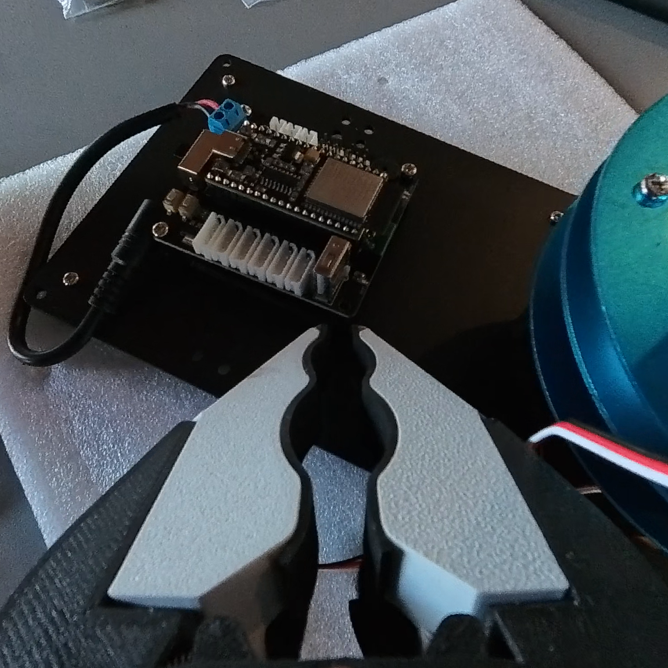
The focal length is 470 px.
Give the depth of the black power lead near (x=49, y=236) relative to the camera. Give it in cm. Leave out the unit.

16.9

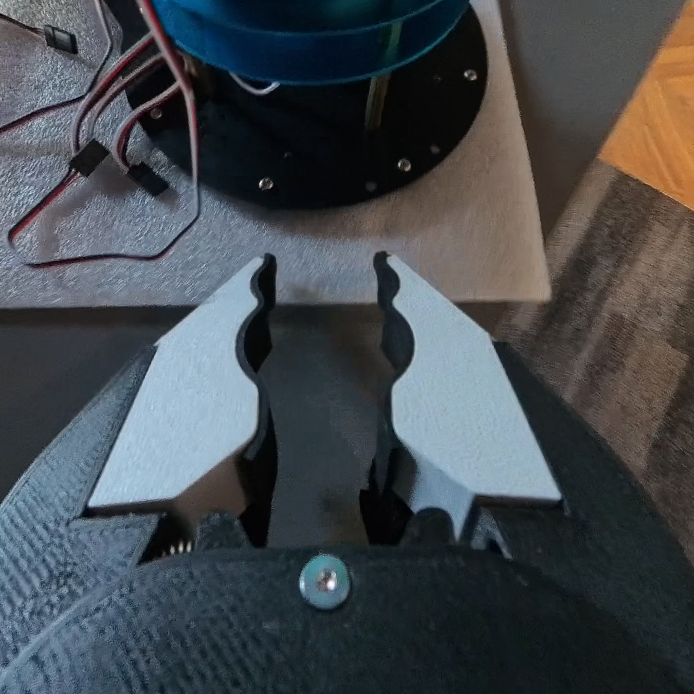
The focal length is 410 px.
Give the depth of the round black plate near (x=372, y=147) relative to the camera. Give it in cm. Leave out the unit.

15.9

